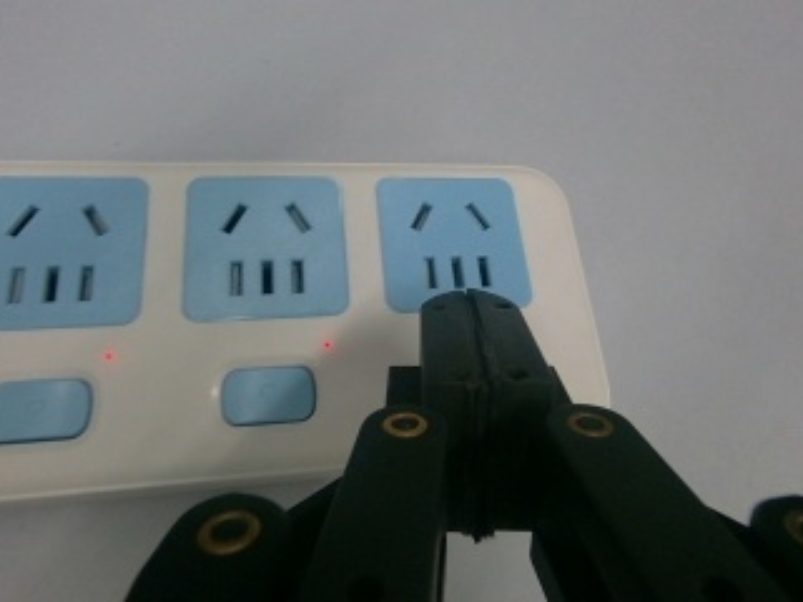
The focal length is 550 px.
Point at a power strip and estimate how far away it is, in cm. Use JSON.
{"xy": [149, 317], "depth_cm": 11.0}
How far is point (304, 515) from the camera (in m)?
0.064
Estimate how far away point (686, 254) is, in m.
0.176
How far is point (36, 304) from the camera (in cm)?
10.7
